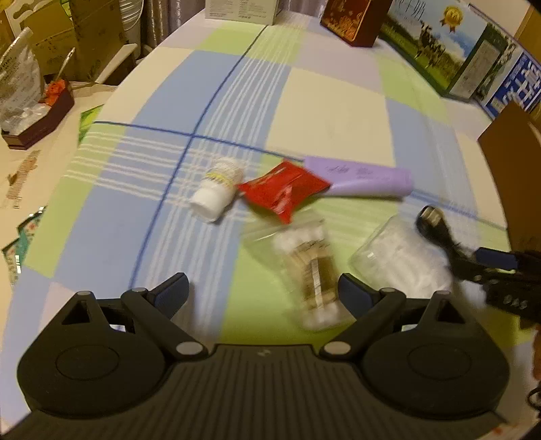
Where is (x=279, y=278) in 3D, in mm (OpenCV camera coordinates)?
(11, 44, 184)

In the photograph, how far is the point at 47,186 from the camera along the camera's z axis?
0.453 meters

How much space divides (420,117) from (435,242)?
220mm

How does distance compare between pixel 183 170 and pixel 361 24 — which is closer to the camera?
pixel 183 170

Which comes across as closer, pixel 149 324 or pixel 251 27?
pixel 149 324

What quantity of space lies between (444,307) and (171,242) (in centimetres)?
17.8

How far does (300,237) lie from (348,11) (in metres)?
0.444

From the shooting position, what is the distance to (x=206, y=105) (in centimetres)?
25.3

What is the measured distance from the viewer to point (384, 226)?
7.46 inches

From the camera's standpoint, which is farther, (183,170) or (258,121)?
(258,121)

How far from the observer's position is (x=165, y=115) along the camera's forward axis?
240 millimetres

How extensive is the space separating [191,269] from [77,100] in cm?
81.9

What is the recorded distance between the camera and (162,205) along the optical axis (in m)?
0.196

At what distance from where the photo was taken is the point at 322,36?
0.383 m

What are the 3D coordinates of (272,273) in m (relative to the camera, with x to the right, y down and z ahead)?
(0.006, 0.041, 0.185)

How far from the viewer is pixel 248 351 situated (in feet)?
0.200

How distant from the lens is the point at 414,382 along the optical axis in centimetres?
4.2

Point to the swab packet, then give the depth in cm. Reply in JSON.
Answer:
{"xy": [311, 267], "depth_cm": 17.5}
